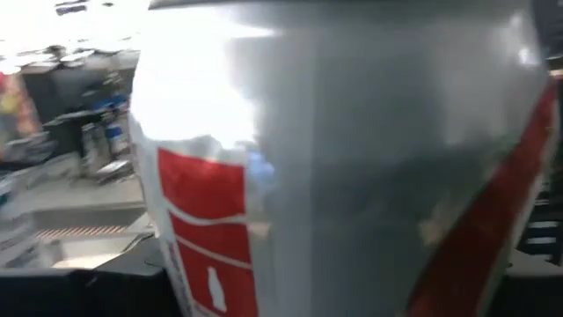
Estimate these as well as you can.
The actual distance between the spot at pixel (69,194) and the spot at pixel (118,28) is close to 2.41 metres.
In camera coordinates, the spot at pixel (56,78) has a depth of 3.41 metres.
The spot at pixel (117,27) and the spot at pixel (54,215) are 2.73 metres apart.
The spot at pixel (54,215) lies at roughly 2.95 metres from the camera.
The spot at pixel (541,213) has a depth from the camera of 0.62 metres.
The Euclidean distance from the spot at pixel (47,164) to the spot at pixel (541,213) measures 5.10 metres.
